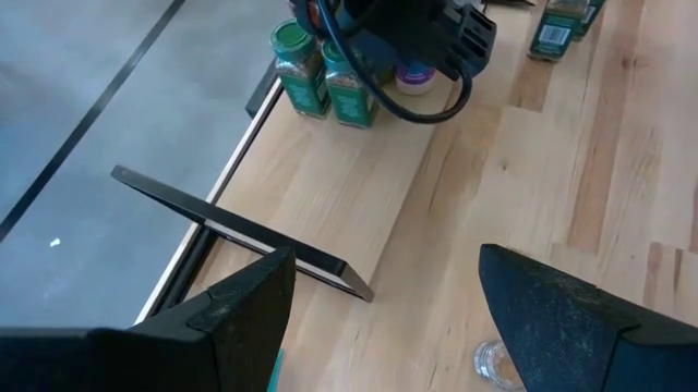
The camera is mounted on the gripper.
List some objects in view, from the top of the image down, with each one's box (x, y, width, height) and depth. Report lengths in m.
- green lid spice jar: [528, 0, 61, 62]; 0.407 m
- green lid spice jar: [270, 20, 59, 99]; 0.350 m
- green lid spice jar: [322, 40, 56, 88]; 0.373 m
- black metal bracket: [245, 58, 32, 61]; 0.925 m
- black metal bracket: [111, 166, 263, 136]; 0.211 m
- clear glass jar: [473, 341, 51, 50]; 0.288 m

